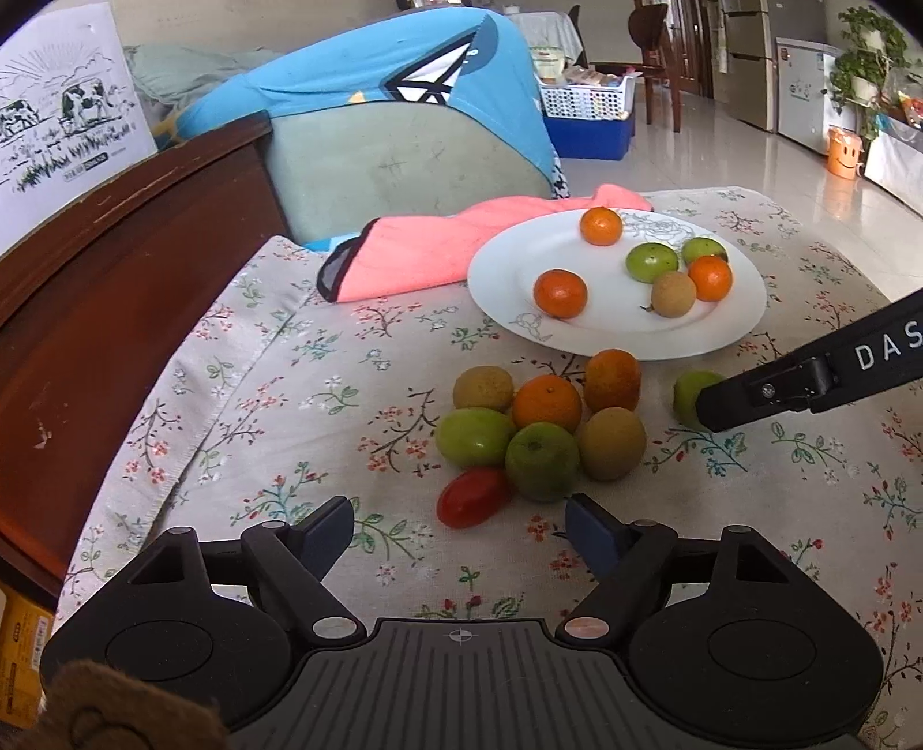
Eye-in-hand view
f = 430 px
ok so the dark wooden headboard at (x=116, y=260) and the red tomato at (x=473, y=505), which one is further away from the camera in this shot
the dark wooden headboard
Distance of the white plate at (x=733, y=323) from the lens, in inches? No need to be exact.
8 in
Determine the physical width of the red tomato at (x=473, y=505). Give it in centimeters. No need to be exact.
2 cm
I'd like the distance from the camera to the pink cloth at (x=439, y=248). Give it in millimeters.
322 mm
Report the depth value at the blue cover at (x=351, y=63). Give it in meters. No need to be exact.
0.34 m
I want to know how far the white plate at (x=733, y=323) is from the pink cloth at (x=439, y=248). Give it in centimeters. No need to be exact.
22 cm
